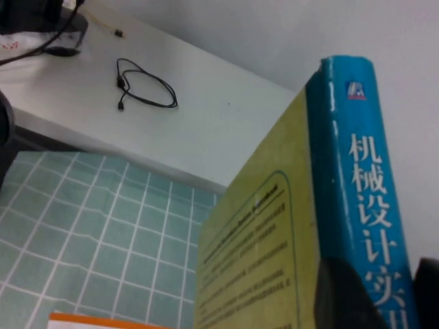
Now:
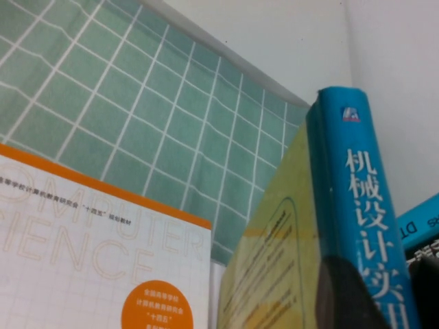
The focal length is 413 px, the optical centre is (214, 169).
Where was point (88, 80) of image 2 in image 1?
[123, 246]
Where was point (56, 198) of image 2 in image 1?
out of view
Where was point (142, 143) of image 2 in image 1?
[170, 286]
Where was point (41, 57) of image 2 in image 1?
[87, 238]
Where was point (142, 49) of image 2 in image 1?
[156, 209]
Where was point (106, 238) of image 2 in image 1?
out of view
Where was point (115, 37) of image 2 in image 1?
[135, 205]
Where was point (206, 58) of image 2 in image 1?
[205, 201]
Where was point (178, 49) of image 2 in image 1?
[183, 199]
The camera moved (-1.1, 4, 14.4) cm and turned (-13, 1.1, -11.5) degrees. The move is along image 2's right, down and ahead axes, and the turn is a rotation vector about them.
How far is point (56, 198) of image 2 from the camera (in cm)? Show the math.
Same point in image 1: out of view, so can't triangulate
Estimated depth ~ 31.3 cm
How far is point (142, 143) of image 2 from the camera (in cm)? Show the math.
Same point in image 1: (170, 286)
Lens distortion: small
With the camera's turn undone = (170, 286) rotated by (13, -1.1, 11.5) degrees = (151, 179)
Parallax in y = 179 - 143 = 36 px
Pixels from centre = 179 - 169 = 10 px
Depth = (focal length * move down - pixels from centre * move ahead) / parallax = (413 * 4 - 10 * 14.4) / 36 = (1652 - 144) / 36 = 1508 / 36 = 41.9 cm
